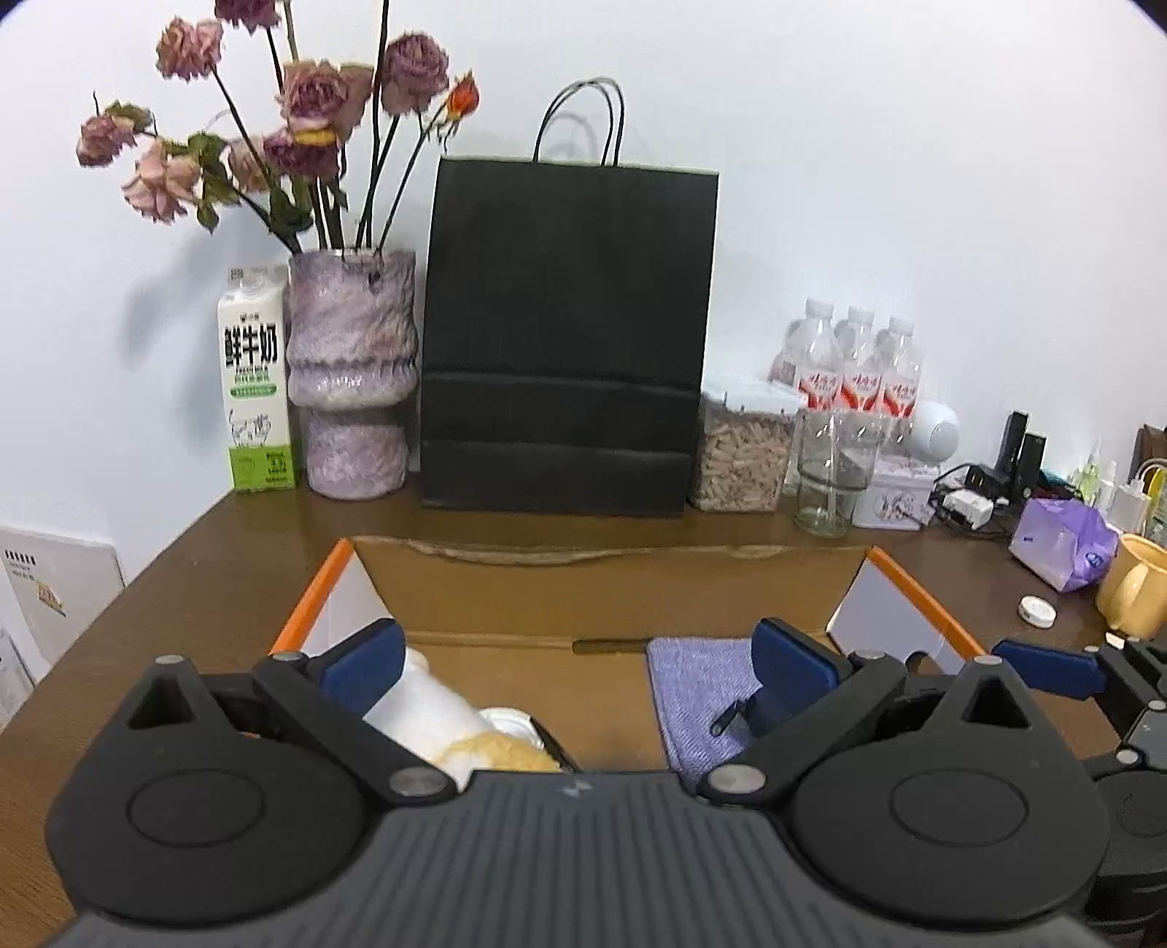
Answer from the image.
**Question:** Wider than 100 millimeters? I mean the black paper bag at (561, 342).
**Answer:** Yes.

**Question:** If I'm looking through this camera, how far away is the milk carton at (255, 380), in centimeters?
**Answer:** 47.5 centimeters.

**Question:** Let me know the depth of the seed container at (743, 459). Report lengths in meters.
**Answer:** 0.524 meters.

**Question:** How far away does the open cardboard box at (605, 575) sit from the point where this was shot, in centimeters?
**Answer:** 31.3 centimeters.

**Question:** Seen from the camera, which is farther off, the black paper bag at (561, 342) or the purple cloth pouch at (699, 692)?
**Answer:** The black paper bag.

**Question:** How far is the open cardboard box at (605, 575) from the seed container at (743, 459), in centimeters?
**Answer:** 27.0 centimeters.

